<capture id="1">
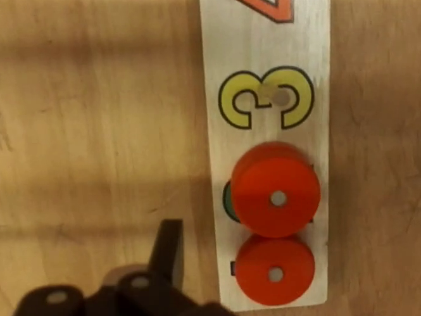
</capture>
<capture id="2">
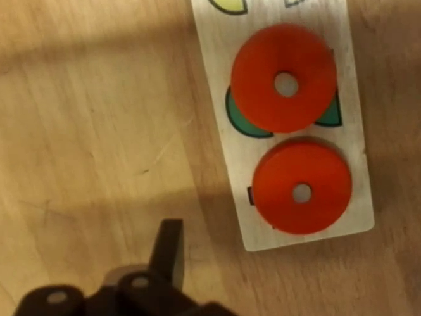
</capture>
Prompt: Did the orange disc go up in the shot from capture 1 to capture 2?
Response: yes

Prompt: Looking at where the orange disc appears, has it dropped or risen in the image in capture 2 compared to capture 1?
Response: risen

